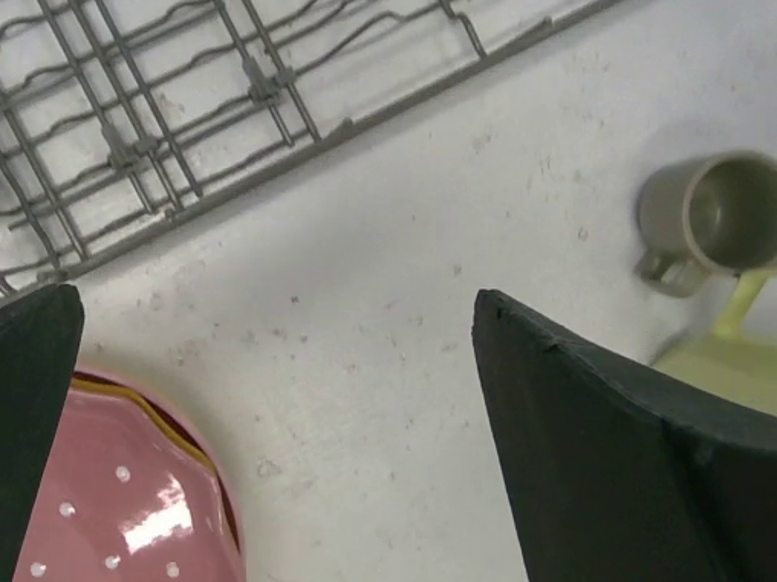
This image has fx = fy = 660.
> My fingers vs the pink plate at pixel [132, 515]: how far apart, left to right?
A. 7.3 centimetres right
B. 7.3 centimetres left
B
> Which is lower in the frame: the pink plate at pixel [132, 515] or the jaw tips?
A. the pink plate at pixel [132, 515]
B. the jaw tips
A
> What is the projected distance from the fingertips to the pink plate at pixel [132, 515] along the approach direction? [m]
0.008 metres.
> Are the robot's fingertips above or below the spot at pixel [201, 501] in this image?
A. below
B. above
B
